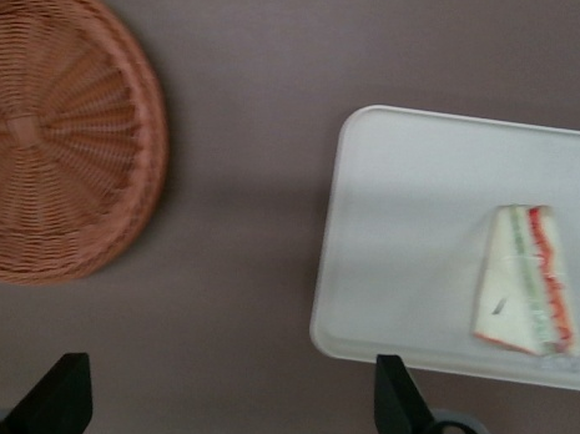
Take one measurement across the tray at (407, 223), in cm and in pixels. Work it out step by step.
Physical span ≈ 26.7 cm
Edges: (486, 377), (518, 124)
Apparent span = √((518 − 486)² + (377 − 124)²) = 255 px
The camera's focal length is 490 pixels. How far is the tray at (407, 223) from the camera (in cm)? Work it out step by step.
Distance = focal length × physical span / apparent span = 490 × 26.7 / 255 = 51.3 cm
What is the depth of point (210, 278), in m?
0.51
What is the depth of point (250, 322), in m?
0.52
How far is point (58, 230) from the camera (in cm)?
49.7
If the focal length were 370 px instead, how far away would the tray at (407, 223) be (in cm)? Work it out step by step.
Distance = focal length × physical span / apparent span = 370 × 26.7 / 255 = 38.7 cm
